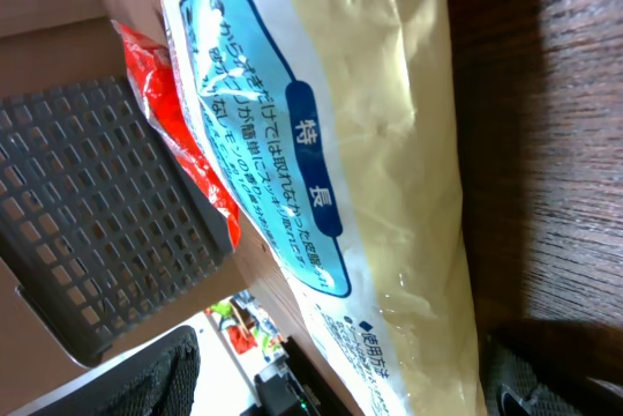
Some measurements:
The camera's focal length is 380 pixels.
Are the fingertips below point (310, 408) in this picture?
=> No
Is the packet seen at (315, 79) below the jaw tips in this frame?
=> No
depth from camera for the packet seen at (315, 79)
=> Approx. 2.3 in
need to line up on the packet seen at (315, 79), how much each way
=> 0.1 in left, then 2.6 in up
